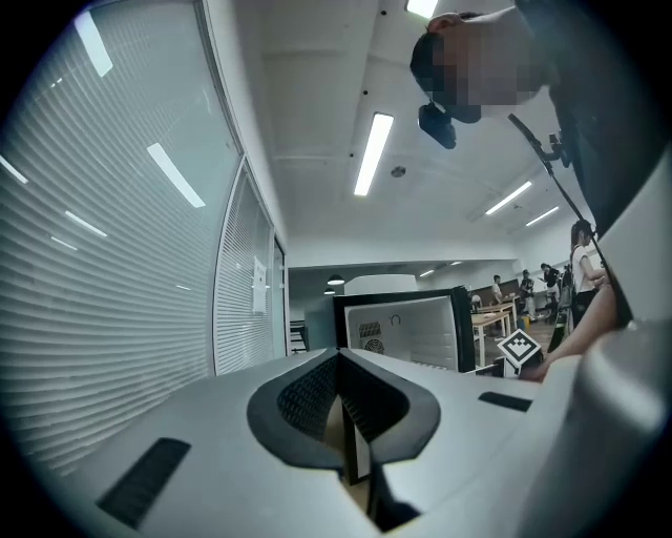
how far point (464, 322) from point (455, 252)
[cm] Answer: 398.9 cm.
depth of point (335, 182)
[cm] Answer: 263.5 cm.
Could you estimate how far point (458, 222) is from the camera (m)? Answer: 3.703 m.
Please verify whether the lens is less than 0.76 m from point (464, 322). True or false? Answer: True.
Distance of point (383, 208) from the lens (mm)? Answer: 3312 mm.
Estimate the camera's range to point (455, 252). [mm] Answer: 3394 mm.
